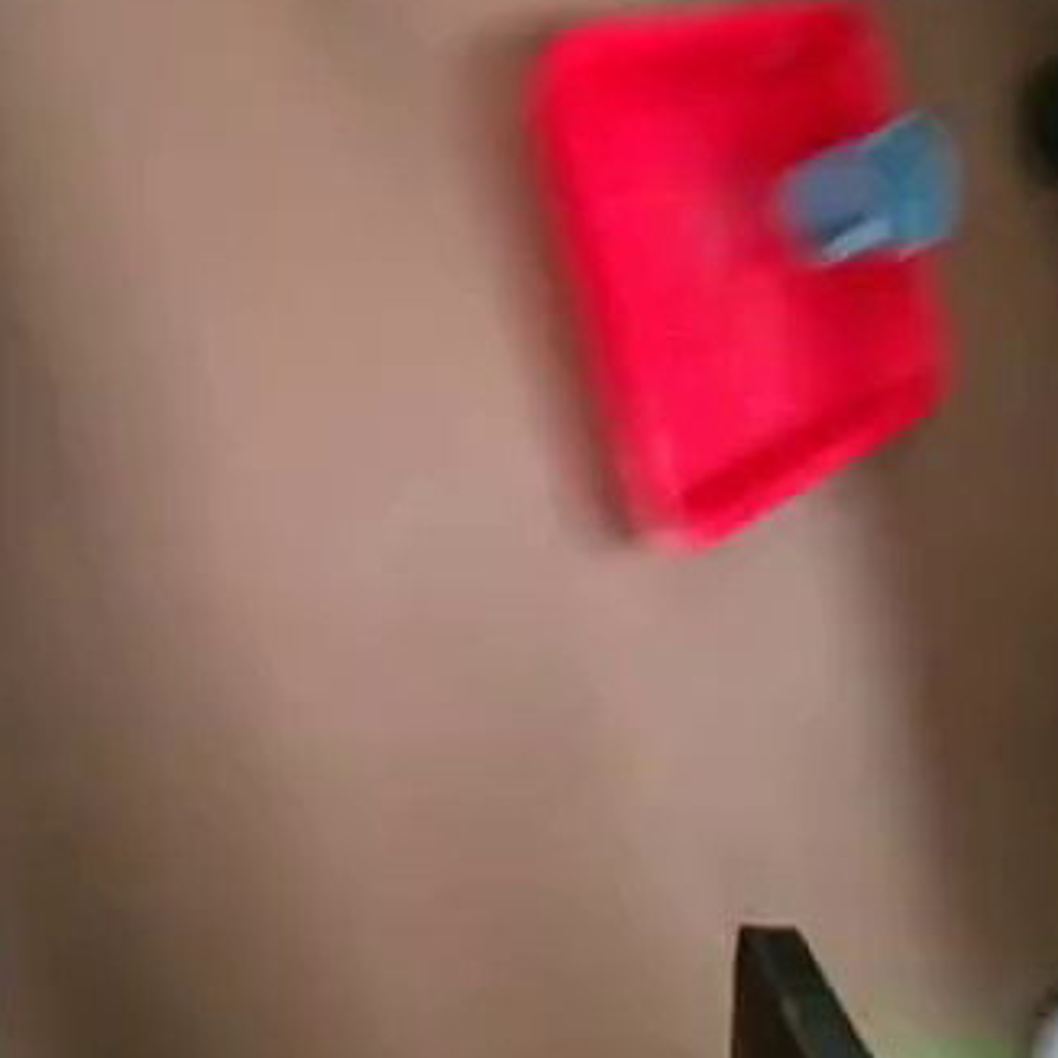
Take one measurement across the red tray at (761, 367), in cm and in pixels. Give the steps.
Physical size ≈ 26.3 cm
Edge pixels: (696, 17), (801, 491)
Size in pixels = √((801 - 696)² + (491 - 17)²) = 485 px
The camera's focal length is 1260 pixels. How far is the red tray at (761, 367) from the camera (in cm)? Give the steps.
Distance from the camera = focal length · physical size / size in pixels = 1260 · 26.3 / 485 = 68.3 cm
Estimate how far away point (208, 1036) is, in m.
0.46
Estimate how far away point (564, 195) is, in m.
0.62
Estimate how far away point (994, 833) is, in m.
0.89
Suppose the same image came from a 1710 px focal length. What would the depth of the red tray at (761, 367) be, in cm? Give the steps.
Distance from the camera = focal length · physical size / size in pixels = 1710 · 26.3 / 485 = 92.7 cm
